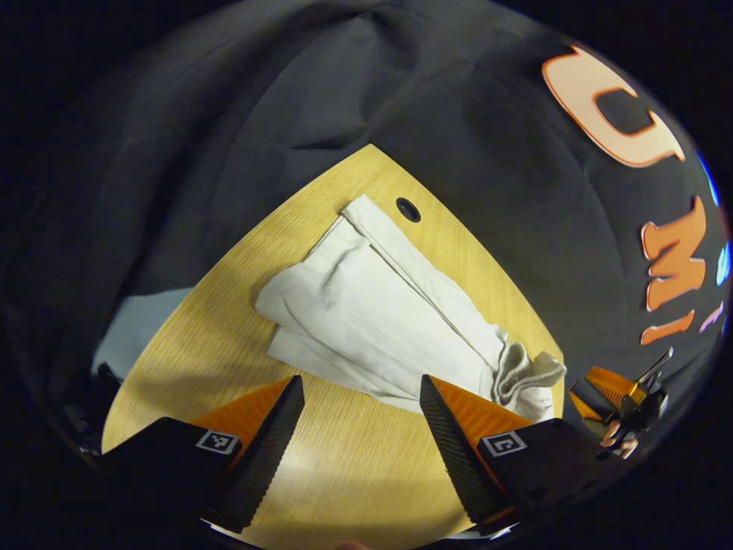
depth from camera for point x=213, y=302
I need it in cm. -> 17.3 cm
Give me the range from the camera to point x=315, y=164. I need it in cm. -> 40.2 cm
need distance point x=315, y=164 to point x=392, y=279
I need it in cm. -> 28.5 cm
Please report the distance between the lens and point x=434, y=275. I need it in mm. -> 369 mm
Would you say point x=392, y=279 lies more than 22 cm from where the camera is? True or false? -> true
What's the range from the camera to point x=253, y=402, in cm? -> 9.9 cm
